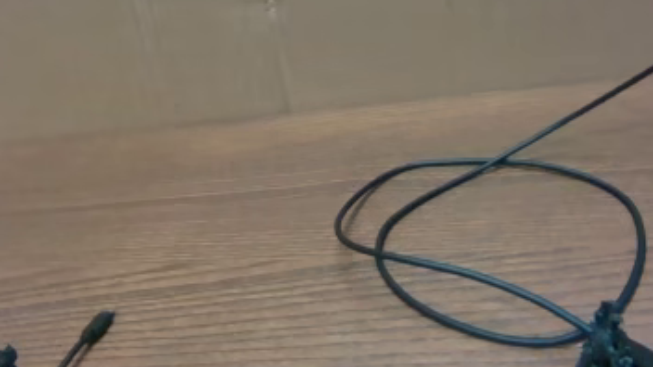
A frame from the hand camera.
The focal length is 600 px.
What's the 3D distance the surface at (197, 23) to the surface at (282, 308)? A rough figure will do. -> 35 centimetres.
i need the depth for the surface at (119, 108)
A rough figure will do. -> 68 centimetres.
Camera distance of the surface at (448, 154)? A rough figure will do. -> 51 centimetres.
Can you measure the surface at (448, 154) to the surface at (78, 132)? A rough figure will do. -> 45 centimetres.
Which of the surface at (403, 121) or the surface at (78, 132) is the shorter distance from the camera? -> The surface at (403, 121).
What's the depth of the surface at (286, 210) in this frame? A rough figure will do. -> 48 centimetres.
